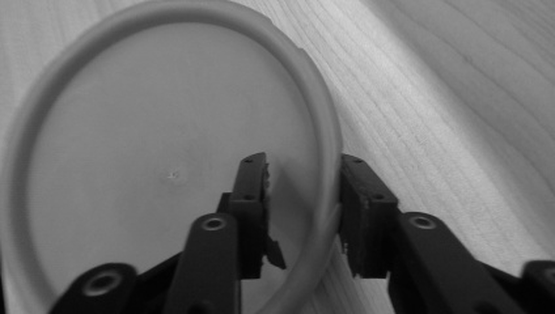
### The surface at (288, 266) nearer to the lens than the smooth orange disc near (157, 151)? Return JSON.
{"answer": true}

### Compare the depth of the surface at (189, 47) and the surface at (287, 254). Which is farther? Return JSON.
{"answer": "surface at (189, 47)"}

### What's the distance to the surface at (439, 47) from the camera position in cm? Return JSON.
{"answer_cm": 12.6}

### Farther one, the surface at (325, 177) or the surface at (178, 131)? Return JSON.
{"answer": "surface at (178, 131)"}

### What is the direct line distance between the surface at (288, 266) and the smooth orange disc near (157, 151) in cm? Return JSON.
{"answer_cm": 7.2}

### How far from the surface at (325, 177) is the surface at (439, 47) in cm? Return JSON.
{"answer_cm": 8.7}

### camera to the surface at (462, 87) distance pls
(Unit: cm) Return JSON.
{"answer_cm": 12.0}

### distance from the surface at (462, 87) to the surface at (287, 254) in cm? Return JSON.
{"answer_cm": 10.1}

